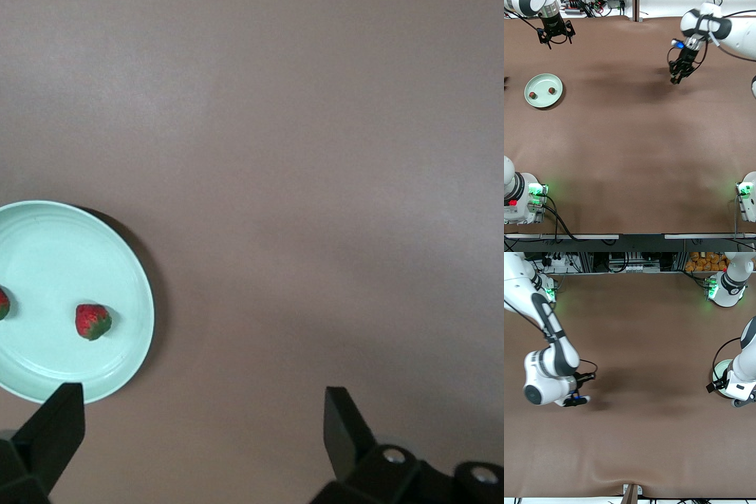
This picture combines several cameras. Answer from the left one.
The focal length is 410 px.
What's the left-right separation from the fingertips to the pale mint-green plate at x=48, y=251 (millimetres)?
left by 162 millimetres
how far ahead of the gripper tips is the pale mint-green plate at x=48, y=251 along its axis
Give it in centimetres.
approx. 22.5 centimetres
